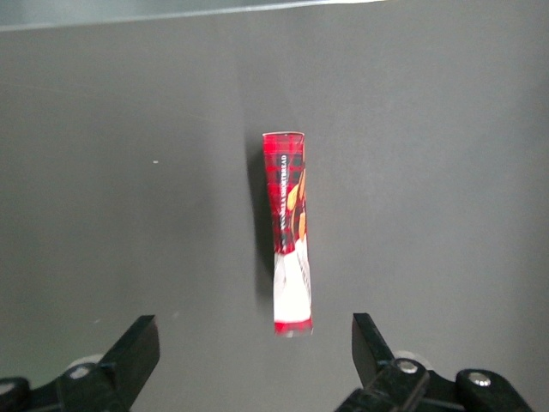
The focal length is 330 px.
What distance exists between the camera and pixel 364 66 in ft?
1.366

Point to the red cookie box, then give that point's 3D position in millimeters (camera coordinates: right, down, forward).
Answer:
(291, 233), at (14, 23, 340)

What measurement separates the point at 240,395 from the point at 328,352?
14.2 centimetres

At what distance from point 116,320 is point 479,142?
547 mm

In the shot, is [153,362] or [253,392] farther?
[253,392]

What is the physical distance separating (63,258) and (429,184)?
0.507 m

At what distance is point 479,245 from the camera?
1.451ft

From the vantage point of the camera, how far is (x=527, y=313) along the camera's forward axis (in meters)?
0.452

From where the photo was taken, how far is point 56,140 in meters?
0.438

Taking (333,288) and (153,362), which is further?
(333,288)

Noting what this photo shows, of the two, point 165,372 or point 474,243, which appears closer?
point 474,243

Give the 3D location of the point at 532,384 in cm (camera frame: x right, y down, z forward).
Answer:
(35.7, 24.4, 46.5)

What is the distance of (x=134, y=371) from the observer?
0.124 m

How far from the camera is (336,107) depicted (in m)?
0.423

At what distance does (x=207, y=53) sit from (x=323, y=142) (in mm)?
185

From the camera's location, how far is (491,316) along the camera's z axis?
45.4 centimetres

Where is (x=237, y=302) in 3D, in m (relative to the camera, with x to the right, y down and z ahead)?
(-0.055, 0.127, 0.460)

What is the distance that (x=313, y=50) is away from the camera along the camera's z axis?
415 millimetres
